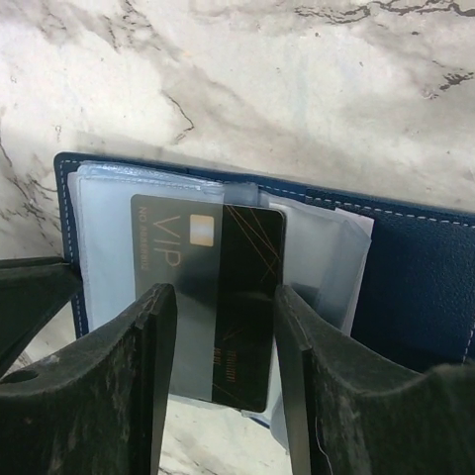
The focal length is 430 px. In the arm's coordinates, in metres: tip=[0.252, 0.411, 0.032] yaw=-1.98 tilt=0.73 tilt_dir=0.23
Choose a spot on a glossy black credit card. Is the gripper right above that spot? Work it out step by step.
Glossy black credit card: pixel (233, 267)
Going straight down, the gripper lands at: (228, 291)
Offset right in the image ≈ 0.001 m
Offset up in the image ≈ 0.009 m
Image right, in the arm's axes = (cos(yaw), sin(yaw)) = (cos(-1.98), sin(-1.98)) = (-0.398, -0.917)
Image up, in the arm's axes = (-sin(yaw), cos(yaw)) = (0.917, -0.398)
Move = offset right · image right + offset up · image up = 0.001 · (-0.398, -0.917) + 0.009 · (0.917, -0.398) = (0.008, -0.004) m
Target = tip + move = (0.252, 0.411) + (0.008, -0.004) = (0.260, 0.407) m
Distance to move = √(0.008² + (-0.004)²) = 0.009 m
Lined up (within 0.02 m)? 0.009 < 0.02, so yes
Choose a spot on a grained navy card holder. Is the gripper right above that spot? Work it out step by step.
Grained navy card holder: pixel (430, 282)
Going straight down, the gripper lands at: (228, 291)
Offset right in the image ≈ 0.064 m
Offset up in the image ≈ 0.011 m
Image right, in the arm's axes = (cos(yaw), sin(yaw)) = (cos(-1.98), sin(-1.98)) = (-0.398, -0.917)
Image up, in the arm's axes = (-sin(yaw), cos(yaw)) = (0.917, -0.398)
Move = offset right · image right + offset up · image up = 0.064 · (-0.398, -0.917) + 0.011 · (0.917, -0.398) = (-0.015, -0.063) m
Target = tip + move = (0.252, 0.411) + (-0.015, -0.063) = (0.237, 0.348) m
Distance to move = √((-0.015)² + (-0.063)²) = 0.065 m
Lined up (within 0.02 m)? 0.065 ≥ 0.02, so no
